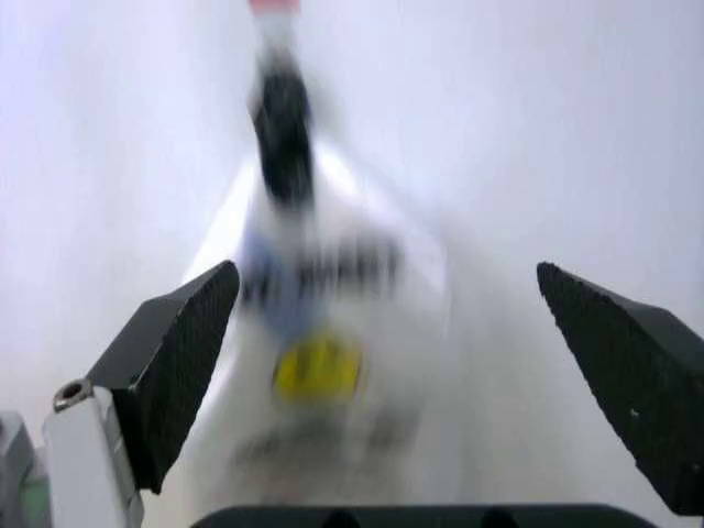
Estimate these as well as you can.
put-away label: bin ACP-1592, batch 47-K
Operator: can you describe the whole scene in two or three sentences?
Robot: two black gripper fingers reach in from the sides over a plain whitish background. between them is a blurry, pale, shiny item with dark markings, a bluish area and a bright yellow patch, and a dark narrow part near its top. the middle of the shot is too out of focus to read any writing.
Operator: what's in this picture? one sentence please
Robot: a blurry, pale, shiny item with a yellow patch and dark markings sits between two black gripper fingers, against a whitish background.
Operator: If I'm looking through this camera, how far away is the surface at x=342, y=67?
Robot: Approximately 38.4 cm
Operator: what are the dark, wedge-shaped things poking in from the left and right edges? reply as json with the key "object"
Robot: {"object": "gripper fingers"}
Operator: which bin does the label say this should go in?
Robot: it should go in bin ACP-1592.
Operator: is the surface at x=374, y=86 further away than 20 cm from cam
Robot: Yes
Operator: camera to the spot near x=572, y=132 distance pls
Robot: Approximately 34.8 cm
